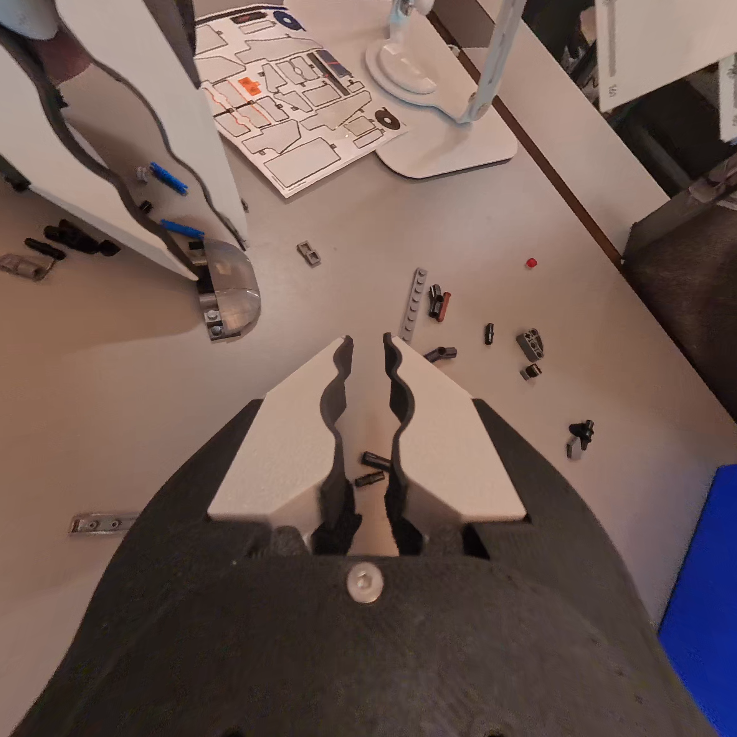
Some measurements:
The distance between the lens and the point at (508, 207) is 0.286 m.
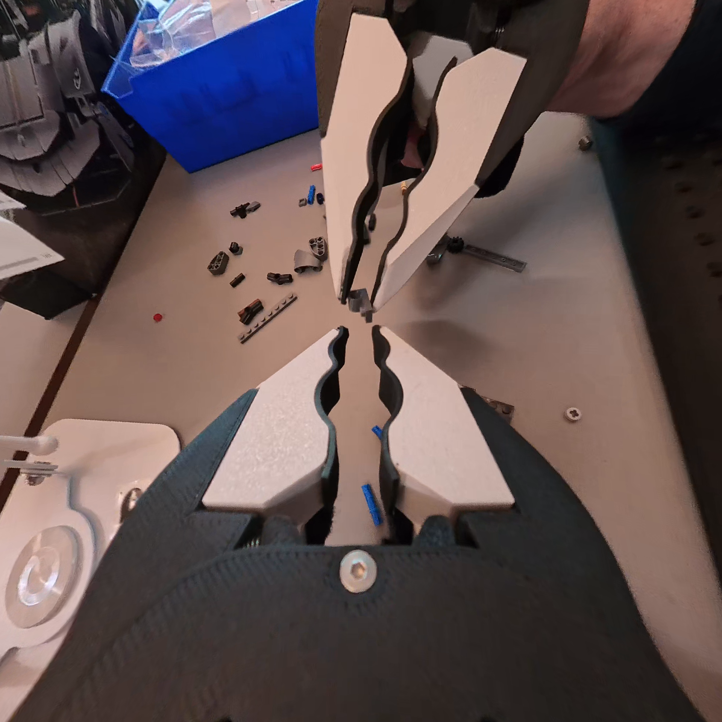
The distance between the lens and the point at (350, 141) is 0.120 m.
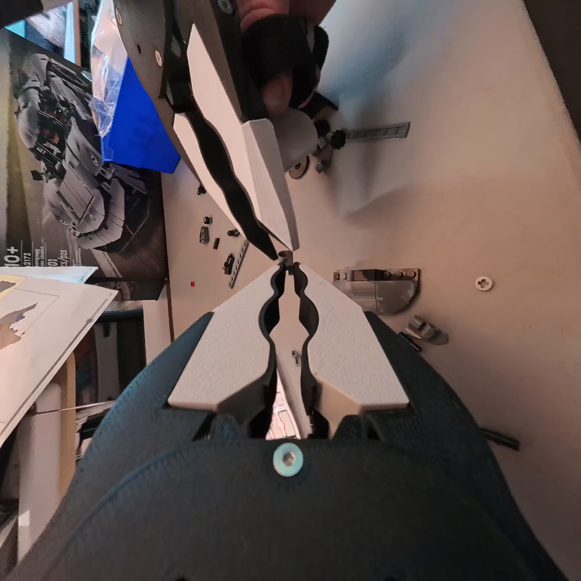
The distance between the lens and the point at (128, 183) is 0.449 m.
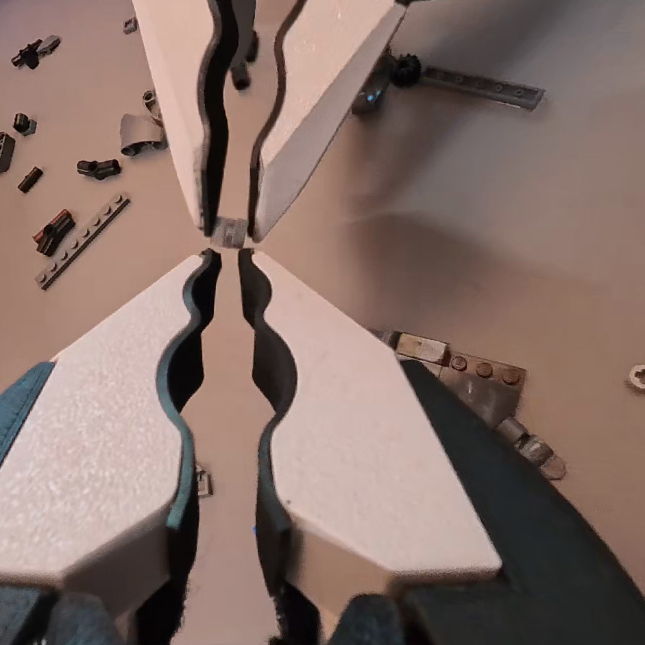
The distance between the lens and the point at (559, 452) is 0.190 m.
